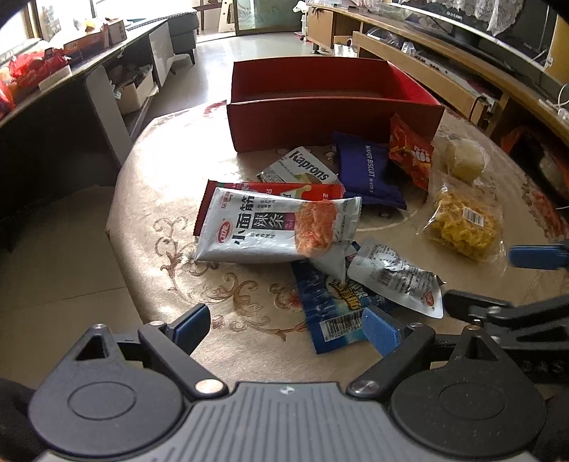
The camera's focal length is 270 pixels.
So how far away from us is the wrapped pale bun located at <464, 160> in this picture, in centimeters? Approx. 25.4 cm
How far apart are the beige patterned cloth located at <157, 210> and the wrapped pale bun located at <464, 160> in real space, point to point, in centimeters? Approx. 35.6 cm
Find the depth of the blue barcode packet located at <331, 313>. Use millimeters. Approx. 183 mm
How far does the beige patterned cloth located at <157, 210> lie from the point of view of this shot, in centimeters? Approx. 25.3 cm
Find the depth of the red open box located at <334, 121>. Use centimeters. Approx. 27.6 cm
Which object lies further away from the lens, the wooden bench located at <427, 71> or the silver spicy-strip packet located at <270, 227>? The wooden bench
